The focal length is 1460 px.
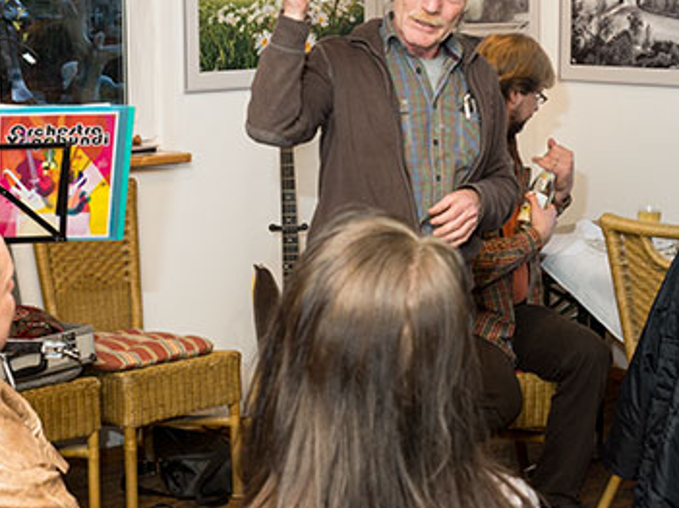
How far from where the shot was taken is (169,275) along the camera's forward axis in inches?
181

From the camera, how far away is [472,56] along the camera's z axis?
3397 mm

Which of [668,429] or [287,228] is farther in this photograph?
[287,228]

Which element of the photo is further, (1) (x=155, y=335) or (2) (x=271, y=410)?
(1) (x=155, y=335)

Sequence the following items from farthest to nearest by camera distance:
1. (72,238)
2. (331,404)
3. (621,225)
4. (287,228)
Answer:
(287,228)
(621,225)
(72,238)
(331,404)

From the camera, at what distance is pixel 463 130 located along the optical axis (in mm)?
3347

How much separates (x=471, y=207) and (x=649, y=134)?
2143mm

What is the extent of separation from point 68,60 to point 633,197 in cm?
209

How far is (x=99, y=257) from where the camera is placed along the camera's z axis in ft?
14.2

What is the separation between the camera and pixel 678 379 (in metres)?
3.16

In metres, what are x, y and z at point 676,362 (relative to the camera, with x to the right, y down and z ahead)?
(0.73, 0.24, 3.20)

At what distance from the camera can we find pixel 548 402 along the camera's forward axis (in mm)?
4096

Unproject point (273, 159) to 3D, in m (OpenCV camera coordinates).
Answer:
(-0.22, -0.31, 4.76)

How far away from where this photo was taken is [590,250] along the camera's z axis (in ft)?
14.8

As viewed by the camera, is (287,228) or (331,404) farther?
(287,228)

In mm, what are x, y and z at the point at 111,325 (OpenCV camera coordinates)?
(-688, 215, 4393)

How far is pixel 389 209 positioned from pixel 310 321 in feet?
5.97

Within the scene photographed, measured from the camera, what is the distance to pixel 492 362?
3661 millimetres

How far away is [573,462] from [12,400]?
7.09 ft

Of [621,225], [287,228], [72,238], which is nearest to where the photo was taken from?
[72,238]

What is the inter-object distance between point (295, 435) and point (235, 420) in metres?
2.87

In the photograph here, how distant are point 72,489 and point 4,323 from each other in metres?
2.40

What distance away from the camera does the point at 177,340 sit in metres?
4.20
